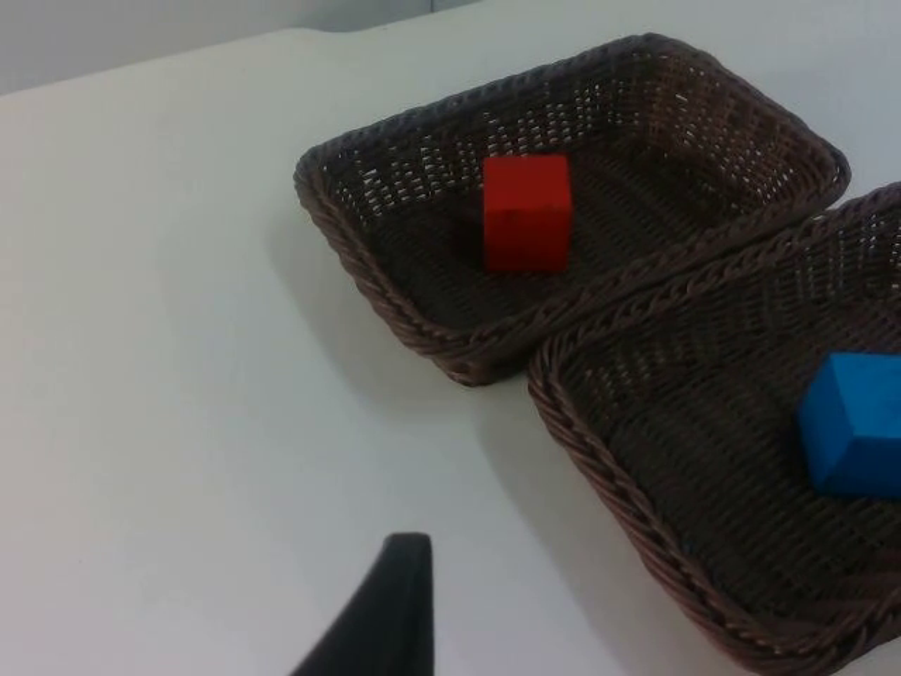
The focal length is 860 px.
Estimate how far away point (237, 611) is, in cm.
40.4
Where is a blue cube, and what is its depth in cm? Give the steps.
Position in the image: (849, 414)
Opposite edges: (849, 354), (849, 495)
Apparent size = 495 - 354 = 141 px
True size ~ 6.9 cm
Depth = focal length * true size / apparent size = 860 * 6.9 / 141 = 42.1 cm
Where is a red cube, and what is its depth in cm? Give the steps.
Position in the image: (527, 189)
Opposite edges: (528, 157), (528, 271)
Apparent size = 271 - 157 = 114 px
True size ~ 6.6 cm
Depth = focal length * true size / apparent size = 860 * 6.6 / 114 = 49.8 cm
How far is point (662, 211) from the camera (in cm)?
55.7
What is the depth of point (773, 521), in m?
0.419
